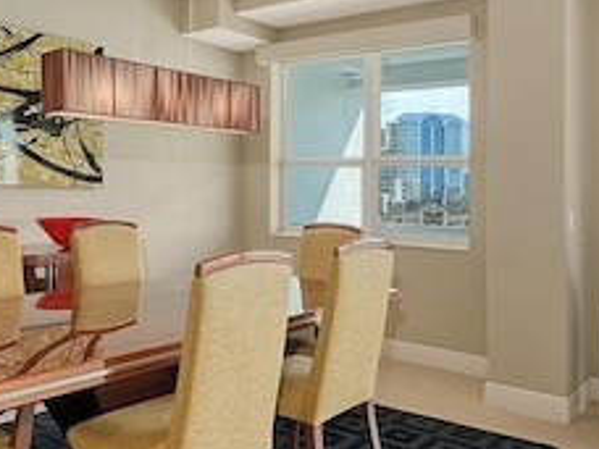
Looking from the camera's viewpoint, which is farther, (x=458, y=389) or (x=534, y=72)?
(x=458, y=389)

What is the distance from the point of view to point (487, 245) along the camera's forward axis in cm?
385

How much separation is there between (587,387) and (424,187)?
1.73 meters

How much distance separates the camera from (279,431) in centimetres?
326

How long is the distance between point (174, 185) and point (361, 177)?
1453 millimetres

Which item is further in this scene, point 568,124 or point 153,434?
point 568,124

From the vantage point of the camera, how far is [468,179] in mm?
4340

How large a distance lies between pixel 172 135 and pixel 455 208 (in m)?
2.22

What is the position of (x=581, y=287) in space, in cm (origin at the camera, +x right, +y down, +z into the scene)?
(167, 36, 366)

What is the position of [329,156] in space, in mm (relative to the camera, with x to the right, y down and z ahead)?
(268, -574, 5140)

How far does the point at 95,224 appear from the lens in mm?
3324

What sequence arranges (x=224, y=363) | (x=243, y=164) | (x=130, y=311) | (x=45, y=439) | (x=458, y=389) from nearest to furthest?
(x=224, y=363) < (x=130, y=311) < (x=45, y=439) < (x=458, y=389) < (x=243, y=164)

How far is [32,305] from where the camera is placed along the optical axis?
265 centimetres

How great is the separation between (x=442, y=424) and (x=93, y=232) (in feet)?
6.75

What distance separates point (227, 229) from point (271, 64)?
1.46 m

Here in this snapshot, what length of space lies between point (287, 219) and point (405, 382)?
1871mm

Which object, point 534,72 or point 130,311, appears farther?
point 534,72

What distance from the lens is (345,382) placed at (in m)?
2.41

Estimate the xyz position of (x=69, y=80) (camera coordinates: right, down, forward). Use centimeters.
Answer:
(-86, -56, 243)

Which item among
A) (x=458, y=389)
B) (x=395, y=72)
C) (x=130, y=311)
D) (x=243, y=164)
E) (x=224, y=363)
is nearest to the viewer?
(x=224, y=363)

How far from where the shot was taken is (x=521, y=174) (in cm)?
346

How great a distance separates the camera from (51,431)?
3.41m

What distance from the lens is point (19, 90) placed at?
395 cm
